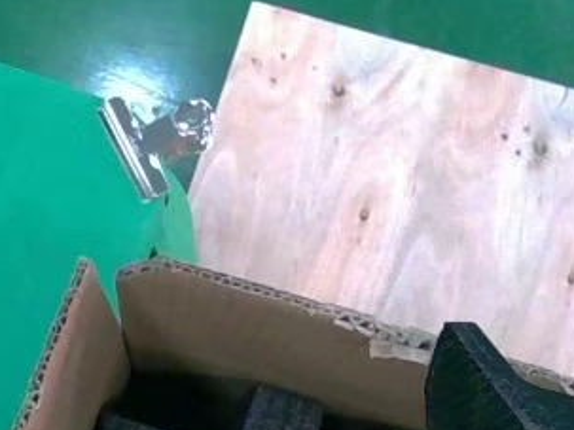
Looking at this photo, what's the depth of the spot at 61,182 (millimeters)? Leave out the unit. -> 537
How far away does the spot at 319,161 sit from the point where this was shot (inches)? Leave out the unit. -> 22.3
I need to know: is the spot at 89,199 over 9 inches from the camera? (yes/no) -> yes
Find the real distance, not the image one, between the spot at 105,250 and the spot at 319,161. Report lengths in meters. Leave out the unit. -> 0.153
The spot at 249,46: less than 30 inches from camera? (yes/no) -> yes
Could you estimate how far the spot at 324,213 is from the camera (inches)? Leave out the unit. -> 22.0
